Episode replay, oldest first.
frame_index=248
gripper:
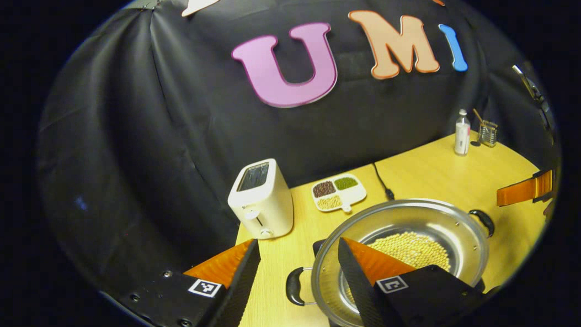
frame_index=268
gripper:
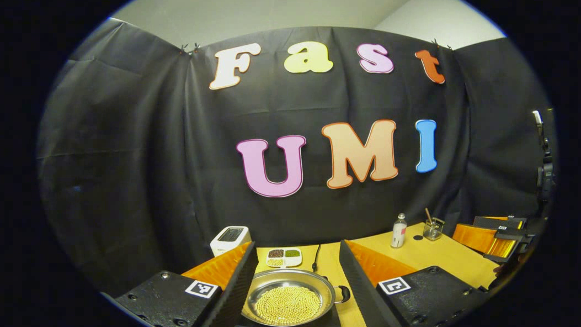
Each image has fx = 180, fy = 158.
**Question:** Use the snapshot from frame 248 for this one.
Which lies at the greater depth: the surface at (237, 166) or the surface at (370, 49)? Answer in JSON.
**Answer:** {"value": "surface at (237, 166)"}

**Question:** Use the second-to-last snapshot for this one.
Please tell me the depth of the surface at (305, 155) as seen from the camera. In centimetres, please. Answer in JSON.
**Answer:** {"value_cm": 58.5}

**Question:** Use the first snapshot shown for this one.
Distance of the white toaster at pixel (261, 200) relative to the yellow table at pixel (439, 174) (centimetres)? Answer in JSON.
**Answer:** {"value_cm": 55.2}

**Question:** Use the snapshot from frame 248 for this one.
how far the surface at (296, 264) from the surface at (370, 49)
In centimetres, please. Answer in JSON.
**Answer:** {"value_cm": 70.0}

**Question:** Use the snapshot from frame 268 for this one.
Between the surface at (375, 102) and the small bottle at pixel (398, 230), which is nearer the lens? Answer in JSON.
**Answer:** {"value": "small bottle at pixel (398, 230)"}

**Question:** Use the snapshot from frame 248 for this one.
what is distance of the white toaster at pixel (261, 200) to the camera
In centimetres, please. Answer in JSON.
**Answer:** {"value_cm": 37.1}

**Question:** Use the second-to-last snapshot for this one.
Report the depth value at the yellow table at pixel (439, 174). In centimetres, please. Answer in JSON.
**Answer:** {"value_cm": 42.3}

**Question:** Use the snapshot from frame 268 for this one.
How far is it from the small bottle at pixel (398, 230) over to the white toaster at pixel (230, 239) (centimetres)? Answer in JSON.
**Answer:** {"value_cm": 69.4}

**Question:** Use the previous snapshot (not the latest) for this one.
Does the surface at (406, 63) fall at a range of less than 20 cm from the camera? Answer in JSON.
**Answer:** {"value": false}

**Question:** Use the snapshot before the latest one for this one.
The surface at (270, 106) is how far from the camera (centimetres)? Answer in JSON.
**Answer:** {"value_cm": 50.0}

